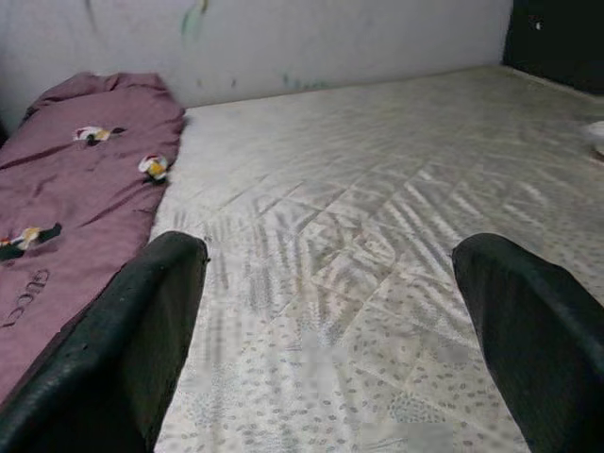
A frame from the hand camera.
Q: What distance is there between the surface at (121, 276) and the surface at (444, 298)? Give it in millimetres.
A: 530
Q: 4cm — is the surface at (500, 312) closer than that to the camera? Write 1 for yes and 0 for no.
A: 0
